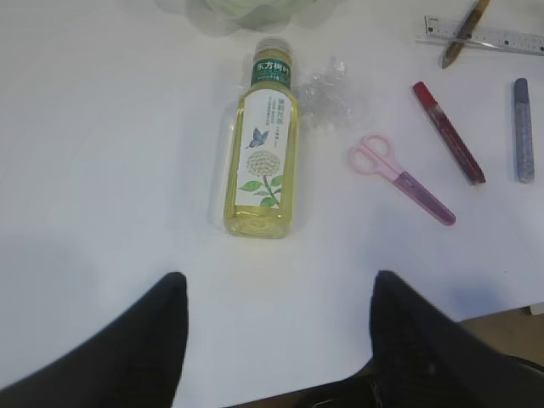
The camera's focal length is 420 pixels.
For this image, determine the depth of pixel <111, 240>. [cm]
39 cm.
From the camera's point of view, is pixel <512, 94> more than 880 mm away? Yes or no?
No.
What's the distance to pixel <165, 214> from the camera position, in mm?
401 mm.
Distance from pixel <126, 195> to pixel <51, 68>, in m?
0.18 m.
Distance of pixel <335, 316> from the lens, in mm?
375 mm.
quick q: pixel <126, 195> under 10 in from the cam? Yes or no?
No.
